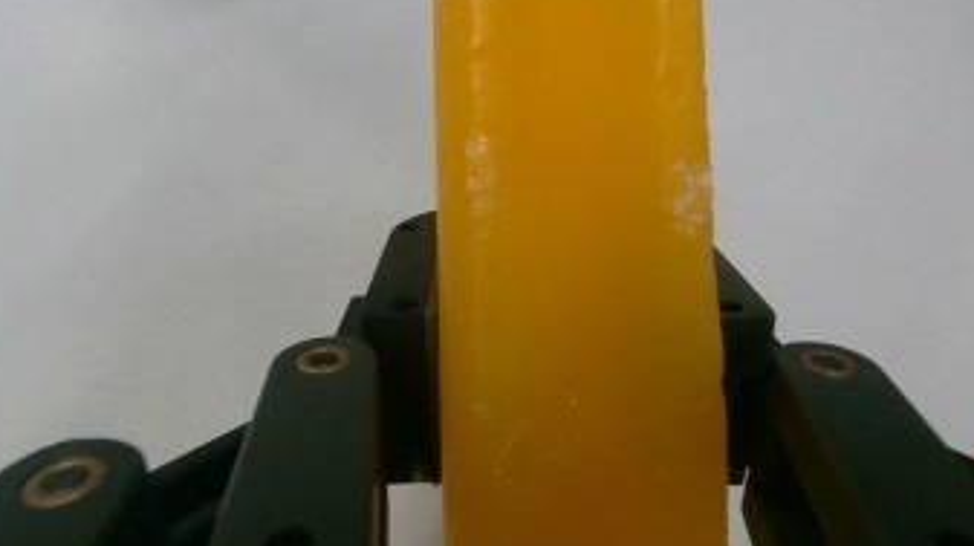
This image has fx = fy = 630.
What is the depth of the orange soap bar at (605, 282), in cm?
7.9
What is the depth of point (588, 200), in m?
0.08
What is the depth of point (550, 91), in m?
0.08
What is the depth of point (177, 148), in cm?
17.7
